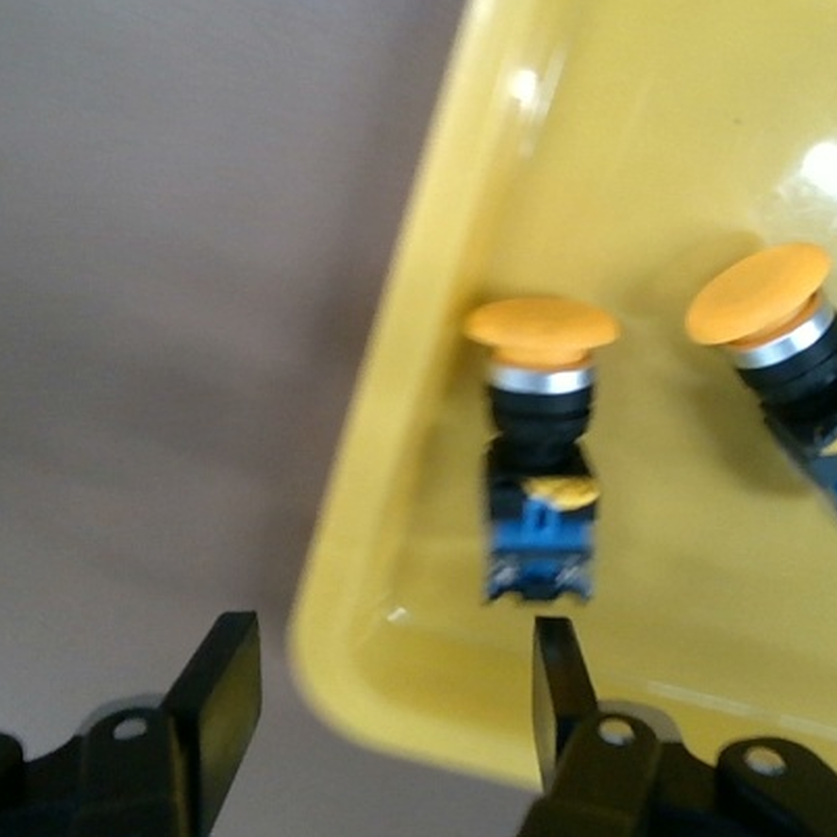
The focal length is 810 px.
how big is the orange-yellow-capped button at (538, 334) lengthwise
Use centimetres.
That's around 3.9 centimetres.

